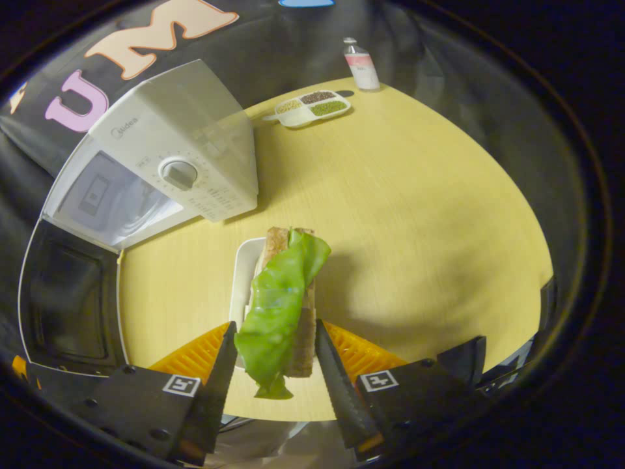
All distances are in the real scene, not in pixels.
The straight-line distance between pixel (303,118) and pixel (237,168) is 20.2 centimetres.
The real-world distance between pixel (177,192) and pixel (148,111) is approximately 12.5 centimetres.
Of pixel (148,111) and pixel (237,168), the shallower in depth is pixel (148,111).
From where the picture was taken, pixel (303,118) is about 34.4 centimetres away.
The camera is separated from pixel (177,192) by 21.0 centimetres.
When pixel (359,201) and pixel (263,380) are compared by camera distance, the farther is pixel (359,201).
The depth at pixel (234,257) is 26.7 centimetres.
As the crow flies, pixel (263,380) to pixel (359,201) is 22.9 centimetres.
